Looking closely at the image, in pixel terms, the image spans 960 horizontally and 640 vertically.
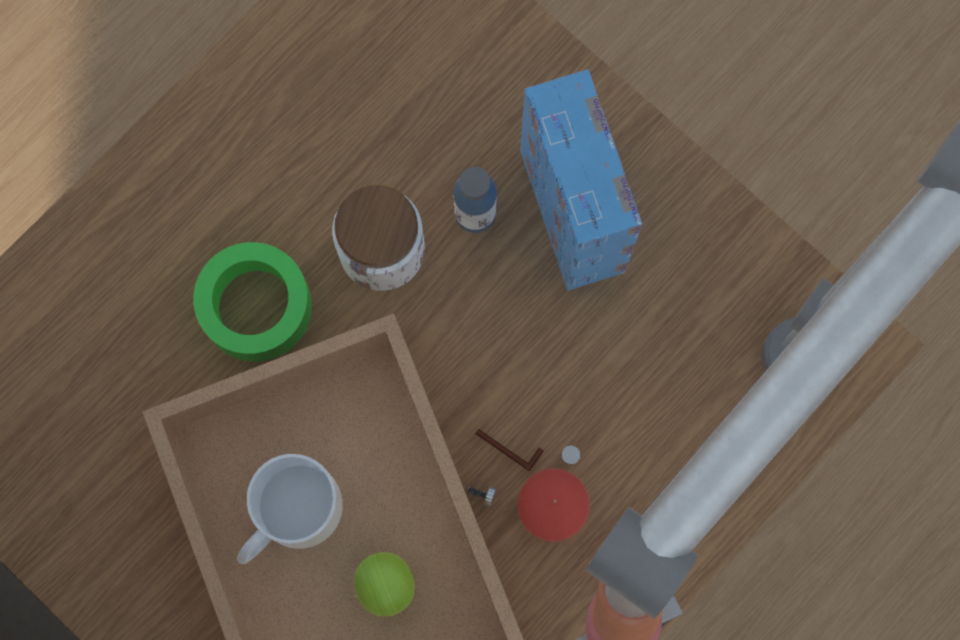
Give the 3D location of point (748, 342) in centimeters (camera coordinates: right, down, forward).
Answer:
(27.2, 2.3, 179.0)

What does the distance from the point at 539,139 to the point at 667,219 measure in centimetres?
23.3

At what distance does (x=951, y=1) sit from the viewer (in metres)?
2.86

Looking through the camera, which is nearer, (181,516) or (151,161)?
(181,516)

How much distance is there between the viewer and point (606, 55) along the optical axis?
9.328 ft

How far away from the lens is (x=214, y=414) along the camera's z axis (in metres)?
1.77

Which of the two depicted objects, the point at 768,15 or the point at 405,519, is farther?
the point at 768,15

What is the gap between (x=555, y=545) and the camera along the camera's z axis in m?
1.75

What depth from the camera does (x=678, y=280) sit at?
1803 millimetres

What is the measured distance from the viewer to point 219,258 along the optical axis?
1759 millimetres

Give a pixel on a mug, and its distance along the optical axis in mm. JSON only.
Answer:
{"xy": [291, 504], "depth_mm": 1753}

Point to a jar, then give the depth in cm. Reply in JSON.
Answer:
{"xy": [379, 237], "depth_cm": 170.4}

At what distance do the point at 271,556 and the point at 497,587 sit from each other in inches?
9.32

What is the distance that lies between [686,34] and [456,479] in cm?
135.9

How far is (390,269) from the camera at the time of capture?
67.58 inches

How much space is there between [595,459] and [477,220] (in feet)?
0.87

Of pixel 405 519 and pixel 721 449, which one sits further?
pixel 405 519

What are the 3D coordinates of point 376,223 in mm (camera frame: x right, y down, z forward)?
(-100, -93, 1706)

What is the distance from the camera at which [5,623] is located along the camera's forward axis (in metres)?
1.98
